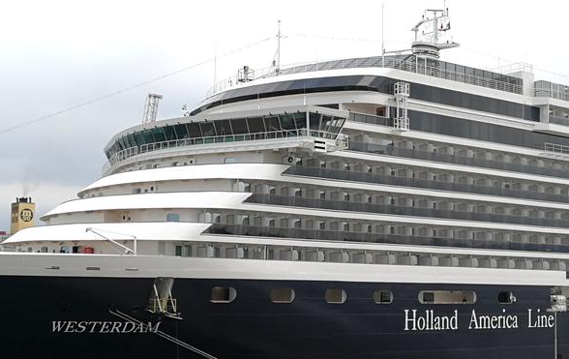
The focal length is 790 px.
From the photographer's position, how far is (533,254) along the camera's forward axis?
3219 cm

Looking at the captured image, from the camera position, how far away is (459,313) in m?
28.8

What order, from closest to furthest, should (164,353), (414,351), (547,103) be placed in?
(164,353)
(414,351)
(547,103)

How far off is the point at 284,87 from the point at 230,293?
34.4 ft

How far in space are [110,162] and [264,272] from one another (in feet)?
37.7

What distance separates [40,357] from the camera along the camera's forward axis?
71.5 ft

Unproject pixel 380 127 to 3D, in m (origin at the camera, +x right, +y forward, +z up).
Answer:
(3.49, 28.95, 1.89)

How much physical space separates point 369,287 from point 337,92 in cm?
792

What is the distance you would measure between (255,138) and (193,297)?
684cm

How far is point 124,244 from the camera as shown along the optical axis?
24.2 m

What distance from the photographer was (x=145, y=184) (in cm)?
2715

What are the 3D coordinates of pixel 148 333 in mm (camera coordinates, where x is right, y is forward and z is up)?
(-3966, 22659, -4484)

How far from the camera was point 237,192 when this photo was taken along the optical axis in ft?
83.7

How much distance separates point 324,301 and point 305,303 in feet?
2.51

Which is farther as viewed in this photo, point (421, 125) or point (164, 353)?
point (421, 125)

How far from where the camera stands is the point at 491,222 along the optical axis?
30943 millimetres

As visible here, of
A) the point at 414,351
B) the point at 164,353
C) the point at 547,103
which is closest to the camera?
the point at 164,353

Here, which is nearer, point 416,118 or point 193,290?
point 193,290

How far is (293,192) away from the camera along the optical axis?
86.3ft

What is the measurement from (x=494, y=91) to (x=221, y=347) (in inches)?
675

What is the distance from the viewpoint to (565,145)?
117 ft

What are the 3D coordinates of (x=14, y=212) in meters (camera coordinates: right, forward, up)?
(-16.75, 48.01, -2.04)

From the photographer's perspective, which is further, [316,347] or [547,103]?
[547,103]
